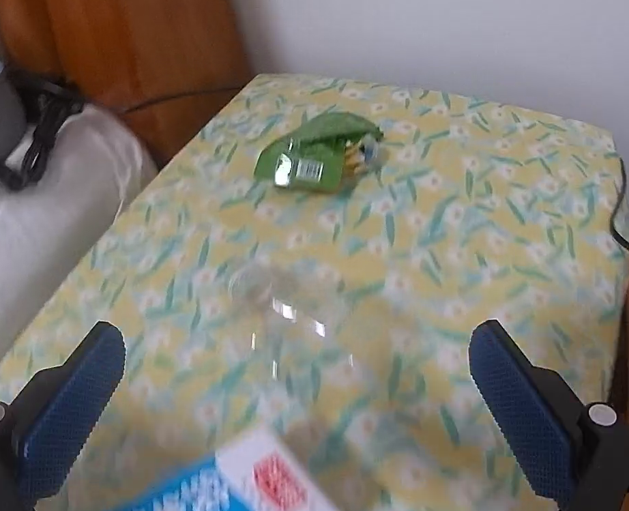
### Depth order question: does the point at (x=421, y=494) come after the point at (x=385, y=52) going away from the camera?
no

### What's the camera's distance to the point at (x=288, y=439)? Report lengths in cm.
21.8 cm

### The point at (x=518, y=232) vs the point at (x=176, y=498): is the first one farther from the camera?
yes

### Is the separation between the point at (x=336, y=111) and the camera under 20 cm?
no

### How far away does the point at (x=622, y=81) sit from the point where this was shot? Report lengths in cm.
29.5 cm

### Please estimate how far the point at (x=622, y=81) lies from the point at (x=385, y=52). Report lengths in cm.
25.1 cm

